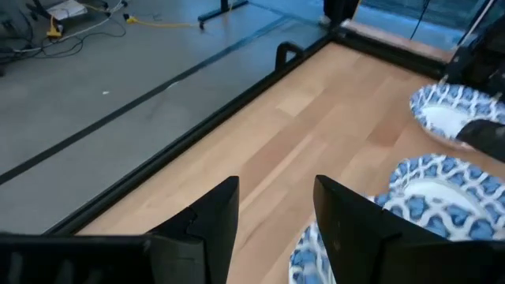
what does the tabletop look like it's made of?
It looks like light-coloured wood.
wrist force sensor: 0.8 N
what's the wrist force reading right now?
The wrist force sensor reads 0.8 N.
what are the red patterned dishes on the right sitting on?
they're blue and white, on a tabletop
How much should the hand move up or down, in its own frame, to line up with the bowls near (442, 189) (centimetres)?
15 down
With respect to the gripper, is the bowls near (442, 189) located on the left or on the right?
right
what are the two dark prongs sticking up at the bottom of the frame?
gripper fingers
